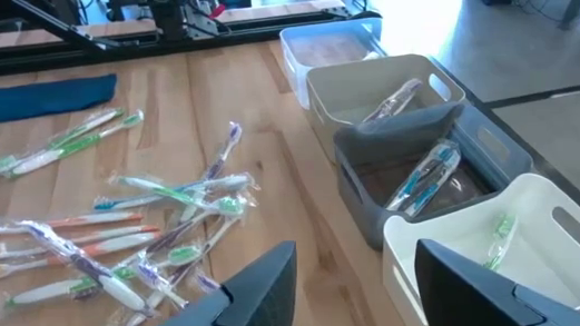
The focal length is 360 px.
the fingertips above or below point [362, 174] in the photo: below
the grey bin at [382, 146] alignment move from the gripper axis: right 57 mm, down 48 mm
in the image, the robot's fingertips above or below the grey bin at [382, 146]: below
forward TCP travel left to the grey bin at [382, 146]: 367 mm
